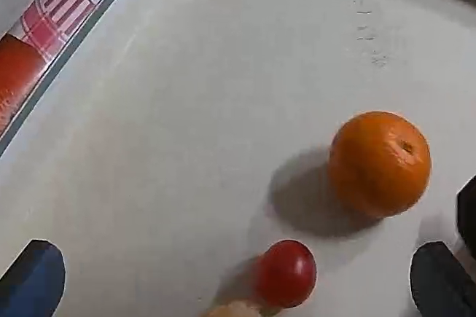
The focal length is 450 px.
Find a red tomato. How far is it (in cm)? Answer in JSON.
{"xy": [286, 273], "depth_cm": 14.1}
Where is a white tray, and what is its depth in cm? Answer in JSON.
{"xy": [168, 154], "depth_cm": 18.7}
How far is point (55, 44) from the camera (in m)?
0.21
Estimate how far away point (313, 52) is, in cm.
21.5
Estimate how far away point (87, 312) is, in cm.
15.2
